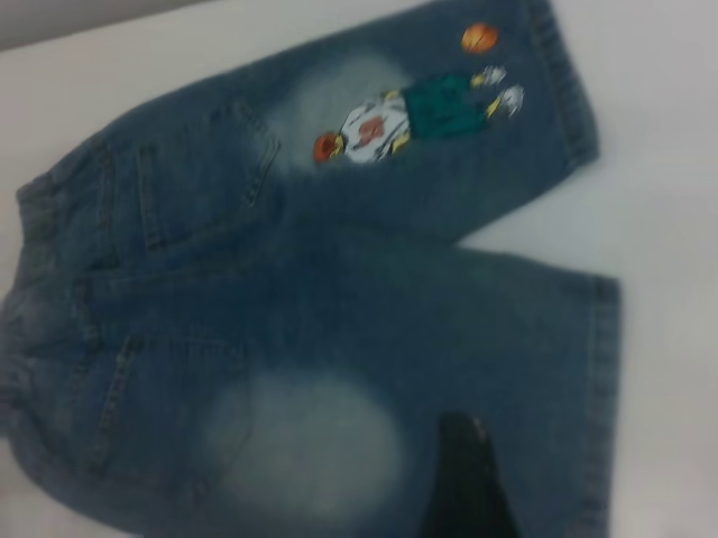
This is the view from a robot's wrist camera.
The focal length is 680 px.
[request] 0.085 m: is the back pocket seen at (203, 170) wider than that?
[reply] yep
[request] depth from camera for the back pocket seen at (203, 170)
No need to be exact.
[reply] 0.59 m
